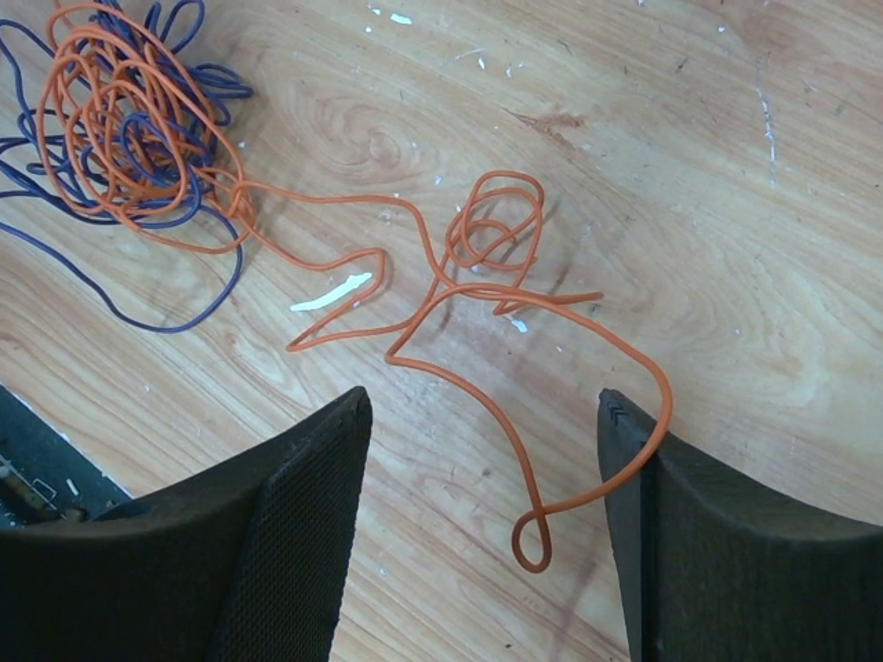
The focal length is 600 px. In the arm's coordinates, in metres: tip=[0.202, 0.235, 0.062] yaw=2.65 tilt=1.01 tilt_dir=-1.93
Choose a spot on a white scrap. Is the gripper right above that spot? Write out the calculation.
White scrap: pixel (358, 279)
Spot straight below the gripper: (523, 405)
Error right in the image ~ -0.062 m
Error up in the image ~ 0.045 m
Image right, in the arm's axes = (cos(yaw), sin(yaw)) = (cos(2.65), sin(2.65)) = (-0.882, 0.472)
Image up, in the arm's axes = (-sin(yaw), cos(yaw)) = (-0.472, -0.882)
Move = error right * image right + error up * image up = -0.062 * (-0.882, 0.472) + 0.045 * (-0.472, -0.882) = (0.033, -0.069) m
Target = tip + move = (0.202, 0.235) + (0.033, -0.069) = (0.235, 0.166) m
Distance to move = sqrt(0.033**2 + (-0.069)**2) = 0.076 m
Lined up (within 0.02 m)? 0.076 >= 0.02, so no
